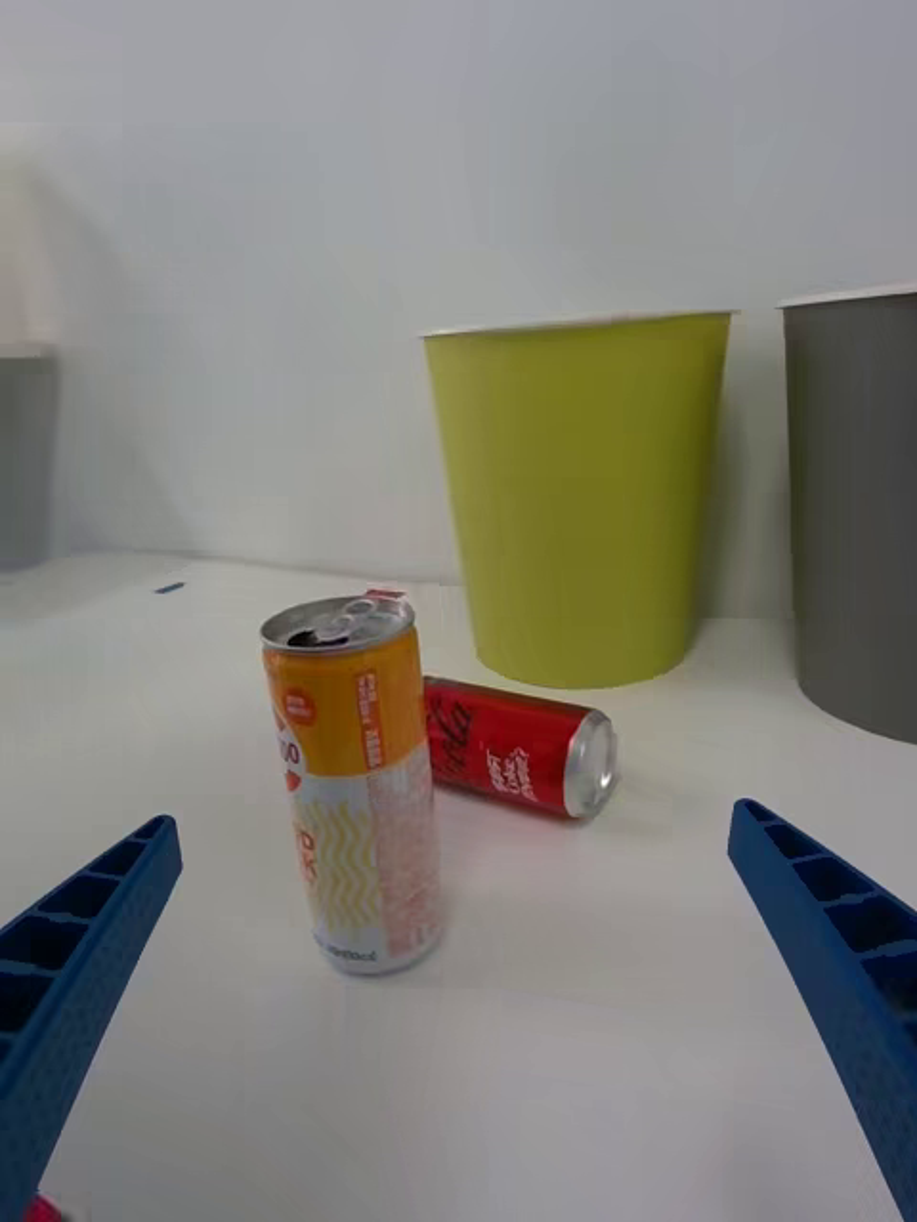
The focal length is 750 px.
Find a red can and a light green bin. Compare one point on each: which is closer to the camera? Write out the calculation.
Red can: at (518, 745), depth ≈ 34.5 cm
Light green bin: at (575, 499), depth ≈ 44.4 cm
Compare the depths: 34.5 < 44.4
Answer: red can
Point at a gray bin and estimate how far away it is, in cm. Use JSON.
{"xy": [853, 506], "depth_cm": 38.0}
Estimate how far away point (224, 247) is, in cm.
71.4
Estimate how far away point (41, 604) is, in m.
0.771
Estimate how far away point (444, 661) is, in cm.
55.1
